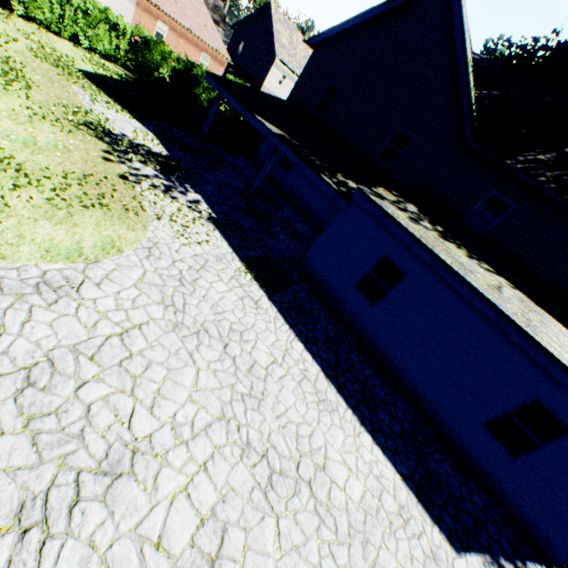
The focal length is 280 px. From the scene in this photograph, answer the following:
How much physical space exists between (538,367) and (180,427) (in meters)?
7.87

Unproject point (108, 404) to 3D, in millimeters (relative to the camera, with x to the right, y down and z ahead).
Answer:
(-2376, 1630, 3850)

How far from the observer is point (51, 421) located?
11.1ft

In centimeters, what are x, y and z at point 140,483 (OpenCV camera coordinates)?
(-173, 241, 344)

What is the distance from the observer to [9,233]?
4848 millimetres

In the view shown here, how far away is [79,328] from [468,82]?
48.7 ft

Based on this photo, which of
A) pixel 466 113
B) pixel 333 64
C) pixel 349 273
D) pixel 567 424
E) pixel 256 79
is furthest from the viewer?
pixel 256 79

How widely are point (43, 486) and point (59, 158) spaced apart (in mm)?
7444

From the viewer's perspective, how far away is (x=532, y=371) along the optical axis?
6.72m

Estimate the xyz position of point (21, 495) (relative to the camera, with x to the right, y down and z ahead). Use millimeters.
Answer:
(-2621, 2115, 2838)

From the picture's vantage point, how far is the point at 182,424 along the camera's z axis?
4.20 metres

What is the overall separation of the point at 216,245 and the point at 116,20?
16.1 meters

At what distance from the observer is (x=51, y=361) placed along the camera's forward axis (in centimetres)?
383

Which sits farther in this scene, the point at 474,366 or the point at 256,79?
the point at 256,79

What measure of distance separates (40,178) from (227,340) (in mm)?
5448

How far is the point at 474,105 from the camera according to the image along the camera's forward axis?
40.0 feet

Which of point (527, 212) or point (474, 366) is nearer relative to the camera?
point (474, 366)

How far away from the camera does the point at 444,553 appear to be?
17.0 feet

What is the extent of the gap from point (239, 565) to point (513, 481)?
7350 millimetres

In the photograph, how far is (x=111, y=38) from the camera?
50.9 ft

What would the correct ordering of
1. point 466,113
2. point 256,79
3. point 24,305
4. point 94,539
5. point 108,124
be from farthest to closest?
1. point 256,79
2. point 466,113
3. point 108,124
4. point 24,305
5. point 94,539

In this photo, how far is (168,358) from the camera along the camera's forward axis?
191 inches

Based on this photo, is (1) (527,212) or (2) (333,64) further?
(2) (333,64)
